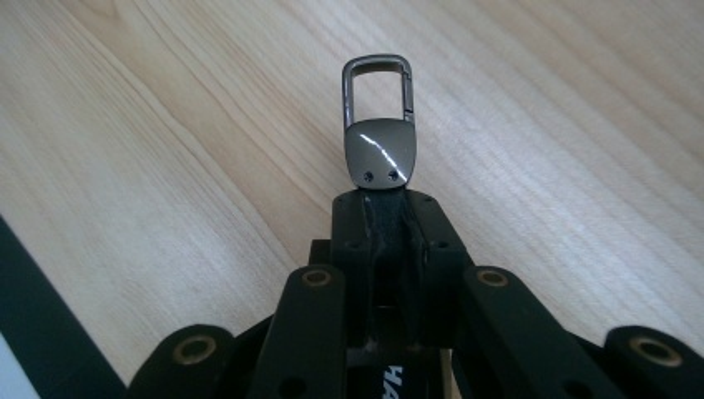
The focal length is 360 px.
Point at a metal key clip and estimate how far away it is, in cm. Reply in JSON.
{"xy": [379, 138], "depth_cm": 9.5}
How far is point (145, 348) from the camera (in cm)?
14.8
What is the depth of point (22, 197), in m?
0.16
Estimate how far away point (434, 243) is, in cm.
7.9
